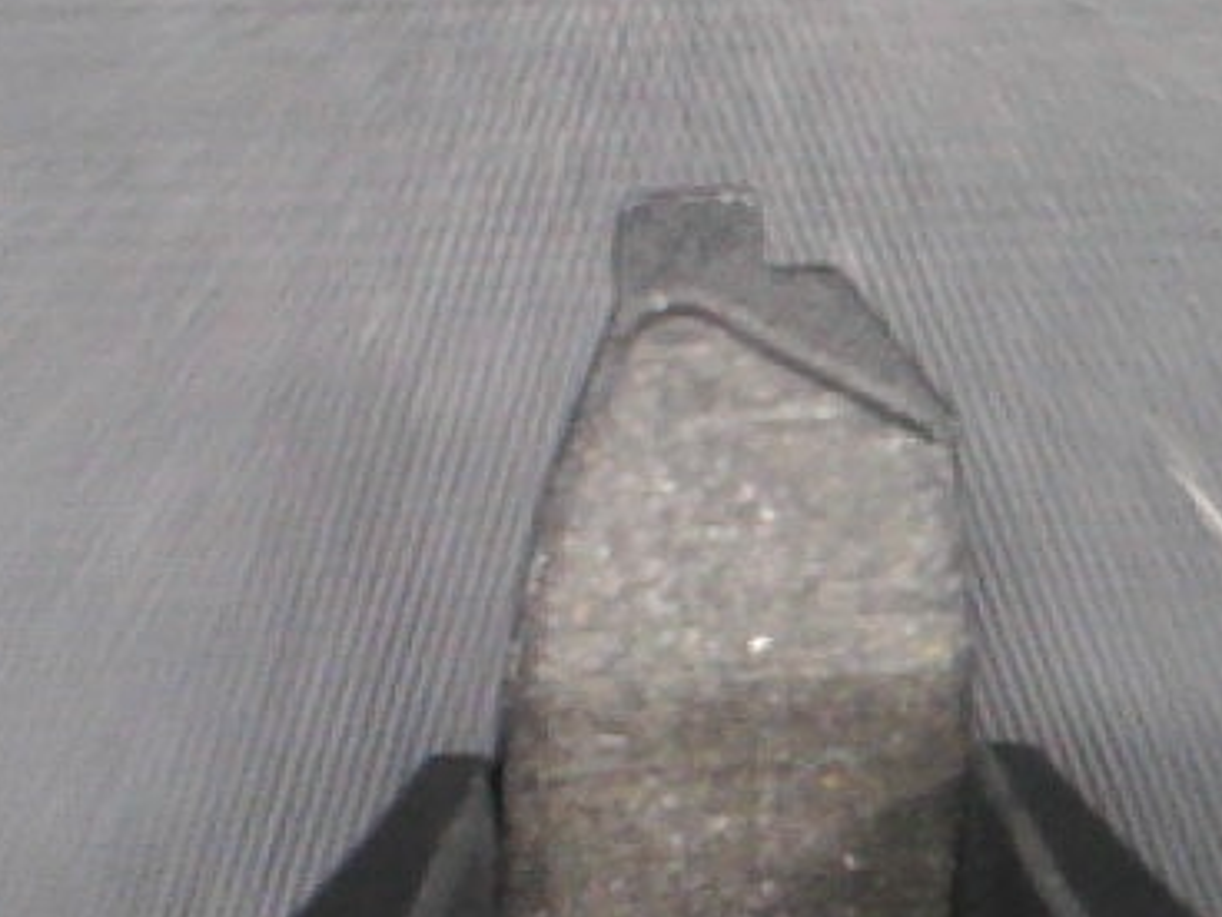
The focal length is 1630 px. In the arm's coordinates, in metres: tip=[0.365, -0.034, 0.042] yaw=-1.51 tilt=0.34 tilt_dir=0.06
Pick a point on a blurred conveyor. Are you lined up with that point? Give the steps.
Blurred conveyor: at (114, 227)
Spot straight below the gripper: (740, 861)
Offset right in the picture ≈ -0.058 m
Offset up in the picture ≈ 0.049 m
Picture right, in the arm's axes = (cos(yaw), sin(yaw)) = (cos(-1.51), sin(-1.51)) = (0.061, -0.998)
Picture up, in the arm's axes = (-sin(yaw), cos(yaw)) = (0.998, 0.061)
Move = offset right × picture right + offset up × picture up = -0.058 × (0.061, -0.998) + 0.049 × (0.998, 0.061) = (0.045, 0.061) m
Goal = tip + move = (0.365, -0.034) + (0.045, 0.061) = (0.410, 0.027) m
Length of the move = √(0.045² + 0.061²) = 0.076 m
Lined up (within 0.02 m)? 0.076 ≥ 0.02, so no
